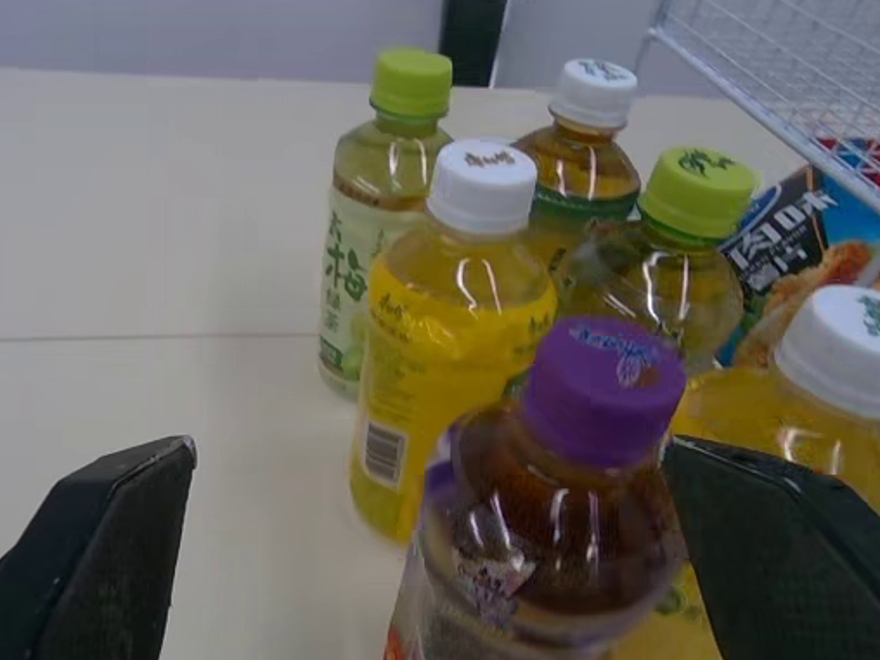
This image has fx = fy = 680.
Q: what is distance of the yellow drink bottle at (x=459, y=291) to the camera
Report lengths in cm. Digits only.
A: 20.5
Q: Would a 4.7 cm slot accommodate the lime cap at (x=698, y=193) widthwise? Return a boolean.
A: True
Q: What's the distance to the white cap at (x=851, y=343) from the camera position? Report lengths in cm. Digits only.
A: 14.5
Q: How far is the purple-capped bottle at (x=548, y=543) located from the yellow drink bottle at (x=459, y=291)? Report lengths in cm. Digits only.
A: 8.6
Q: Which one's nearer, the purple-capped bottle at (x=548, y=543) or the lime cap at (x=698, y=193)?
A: purple-capped bottle
